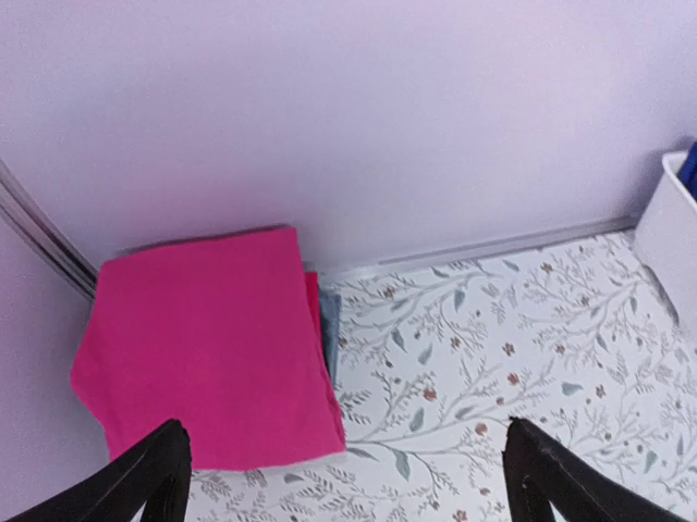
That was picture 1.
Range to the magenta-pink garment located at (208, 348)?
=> approximately 0.343 m
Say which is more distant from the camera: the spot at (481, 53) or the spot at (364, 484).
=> the spot at (364, 484)
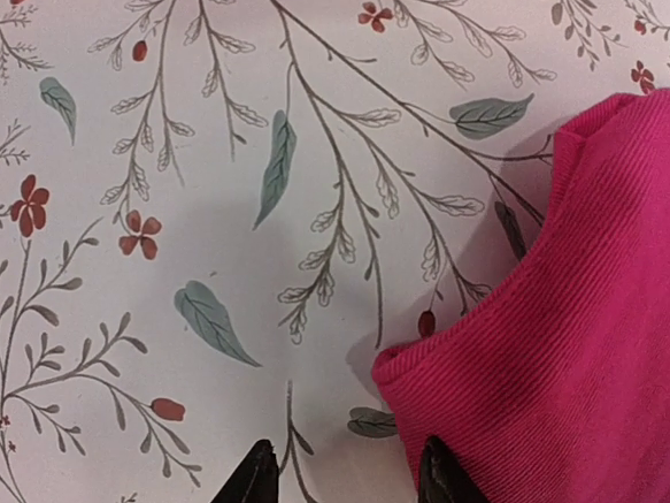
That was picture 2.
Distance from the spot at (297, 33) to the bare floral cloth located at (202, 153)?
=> approximately 0.049 m
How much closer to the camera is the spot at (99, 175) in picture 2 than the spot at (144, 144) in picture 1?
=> 0.202 m
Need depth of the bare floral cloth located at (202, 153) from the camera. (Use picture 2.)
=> approximately 0.110 m
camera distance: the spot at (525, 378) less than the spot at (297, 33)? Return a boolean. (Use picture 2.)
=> true
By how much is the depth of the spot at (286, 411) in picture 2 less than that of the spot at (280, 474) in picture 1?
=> 0.255 m
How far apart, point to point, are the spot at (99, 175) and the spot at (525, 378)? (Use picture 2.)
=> approximately 0.131 m
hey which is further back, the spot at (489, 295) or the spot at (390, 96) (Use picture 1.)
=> the spot at (489, 295)
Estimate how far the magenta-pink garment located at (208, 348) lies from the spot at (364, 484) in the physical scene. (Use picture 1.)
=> approximately 0.223 m
